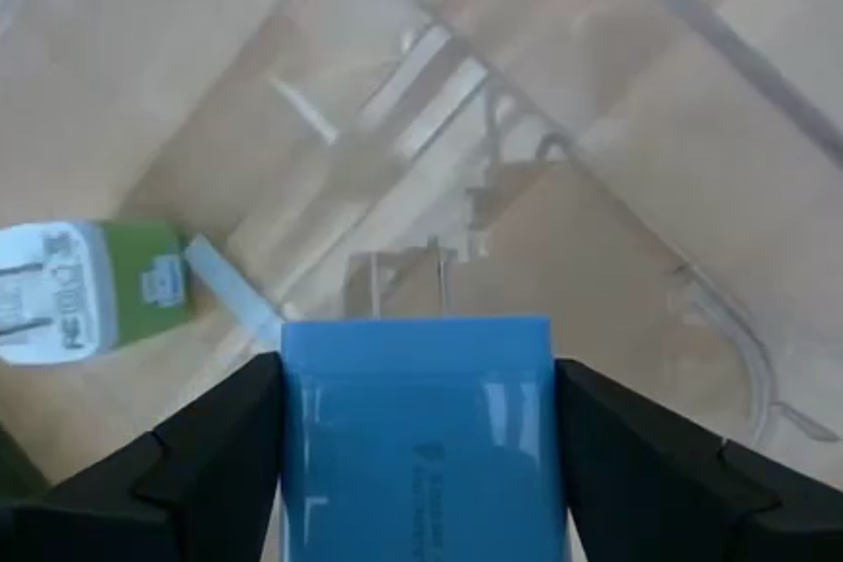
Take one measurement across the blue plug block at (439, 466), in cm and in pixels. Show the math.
Real span ≈ 4.1 cm
Endpoints: (283, 466), (557, 466)
Apparent span = 557 - 283 = 274 px
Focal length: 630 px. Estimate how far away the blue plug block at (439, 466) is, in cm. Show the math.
Distance = focal length × real span / apparent span = 630 × 4.1 / 274 = 9.4 cm
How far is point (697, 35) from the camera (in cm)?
13.6
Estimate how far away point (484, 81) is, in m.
0.149
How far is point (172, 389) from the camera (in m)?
0.182
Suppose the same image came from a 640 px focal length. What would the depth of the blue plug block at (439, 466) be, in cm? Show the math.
Distance = focal length × real span / apparent span = 640 × 4.1 / 274 = 9.6 cm
